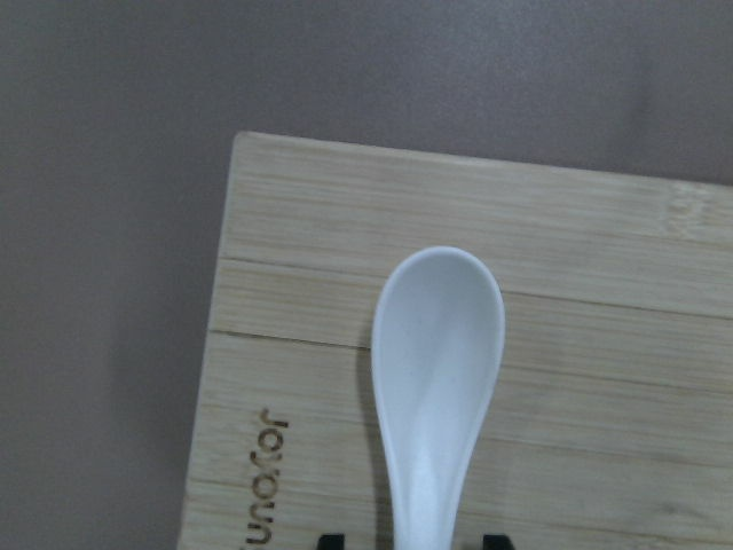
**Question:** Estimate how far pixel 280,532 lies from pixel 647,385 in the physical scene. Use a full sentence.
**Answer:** From pixel 647,385 to pixel 280,532 it is 120 millimetres.

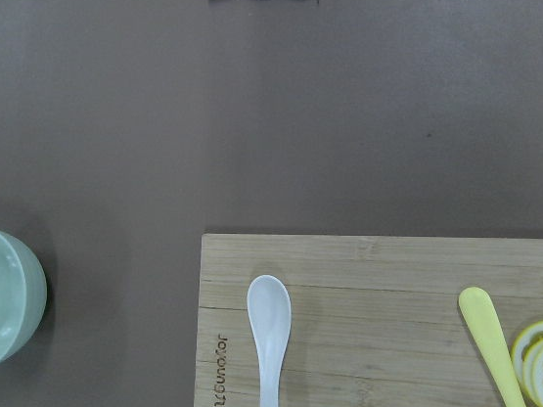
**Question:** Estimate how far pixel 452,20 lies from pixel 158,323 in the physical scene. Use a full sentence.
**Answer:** From pixel 158,323 to pixel 452,20 it is 371 millimetres.

